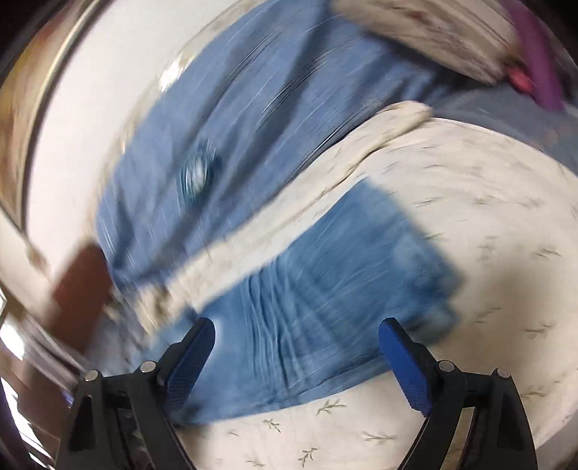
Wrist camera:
Relative to the camera, point 194,204 sits at a depth of 49.8 cm.
In this image, the depth of point 252,86 is roughly 41.4 cm.
The distance between the camera and point 179,246 comes out to 55.7 cm.
From the look of it, point 248,428 is 16.5 cm from the camera.
Point 252,86 and point 222,309 are 44.5 cm apart.
Point 154,91 sits 60.8 cm from the camera.
